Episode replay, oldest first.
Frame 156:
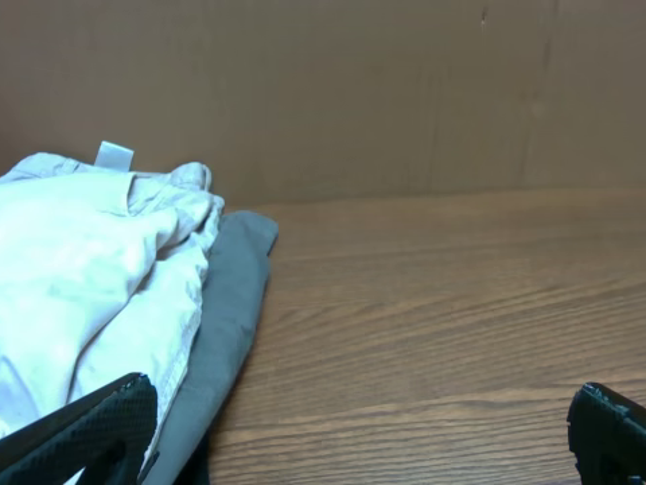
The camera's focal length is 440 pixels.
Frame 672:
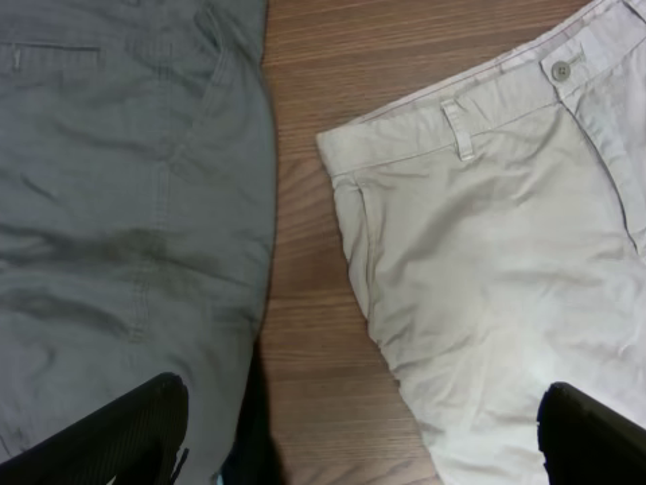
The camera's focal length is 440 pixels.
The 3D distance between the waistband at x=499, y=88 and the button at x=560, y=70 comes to 6 cm.
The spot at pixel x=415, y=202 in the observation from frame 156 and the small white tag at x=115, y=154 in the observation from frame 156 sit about 40 cm from each other.
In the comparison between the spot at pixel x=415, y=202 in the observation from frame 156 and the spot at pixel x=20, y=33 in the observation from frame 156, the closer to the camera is the spot at pixel x=20, y=33 in the observation from frame 156.
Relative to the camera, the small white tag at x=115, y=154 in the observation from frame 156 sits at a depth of 57 cm.
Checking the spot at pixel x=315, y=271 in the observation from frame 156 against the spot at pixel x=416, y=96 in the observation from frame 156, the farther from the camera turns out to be the spot at pixel x=416, y=96 in the observation from frame 156.
